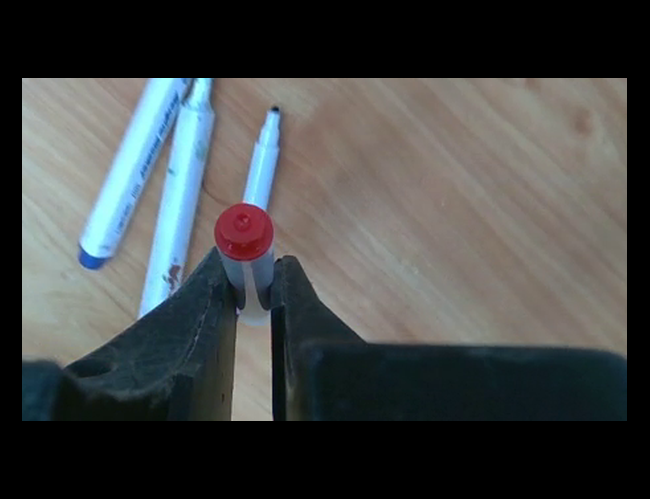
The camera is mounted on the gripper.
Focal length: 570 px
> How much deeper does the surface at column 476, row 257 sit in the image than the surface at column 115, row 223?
4.3 centimeters
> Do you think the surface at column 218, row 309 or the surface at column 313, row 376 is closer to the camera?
The surface at column 313, row 376
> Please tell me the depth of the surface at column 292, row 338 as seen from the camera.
8.8 centimeters
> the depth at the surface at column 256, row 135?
20.8 centimeters
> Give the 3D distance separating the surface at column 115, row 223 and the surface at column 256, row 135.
6.1 centimeters
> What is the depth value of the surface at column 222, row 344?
11.4 centimeters
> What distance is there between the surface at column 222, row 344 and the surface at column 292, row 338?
3.0 centimeters
